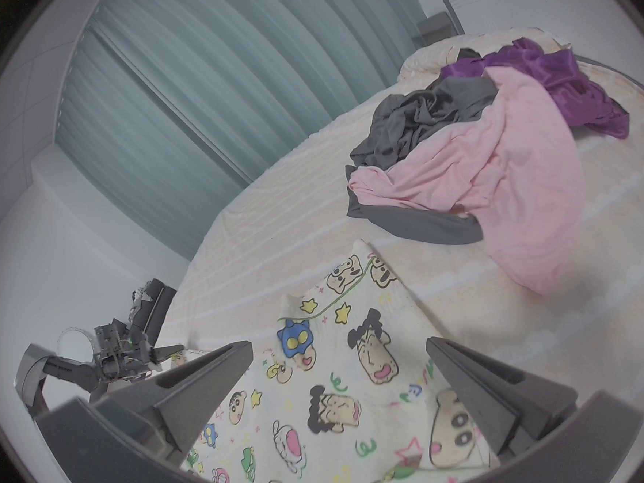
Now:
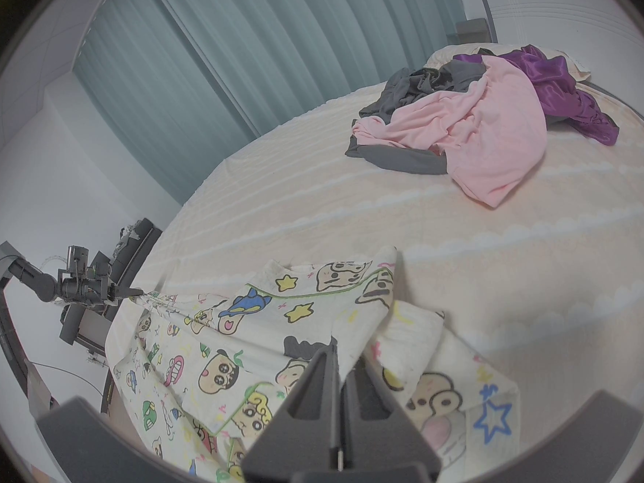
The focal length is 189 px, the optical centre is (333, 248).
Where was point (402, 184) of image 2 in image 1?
[428, 264]
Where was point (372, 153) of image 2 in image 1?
[381, 216]
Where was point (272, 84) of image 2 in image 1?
[252, 128]
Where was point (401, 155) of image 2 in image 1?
[419, 221]
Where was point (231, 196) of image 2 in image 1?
[232, 267]
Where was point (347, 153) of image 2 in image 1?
[349, 214]
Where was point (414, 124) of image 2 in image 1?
[427, 177]
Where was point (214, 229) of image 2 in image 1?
[223, 311]
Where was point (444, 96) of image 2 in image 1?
[457, 134]
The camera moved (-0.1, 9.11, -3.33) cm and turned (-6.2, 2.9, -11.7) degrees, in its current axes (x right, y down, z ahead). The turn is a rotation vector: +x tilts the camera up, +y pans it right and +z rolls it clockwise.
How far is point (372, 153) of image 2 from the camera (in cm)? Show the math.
In image 1: (381, 216)
Lens distortion: too large to triangulate
Depth by eye ≈ 26.4 cm
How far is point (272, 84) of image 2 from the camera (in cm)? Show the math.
In image 1: (252, 128)
Lens distortion: too large to triangulate
Depth by eye ≈ 102.9 cm
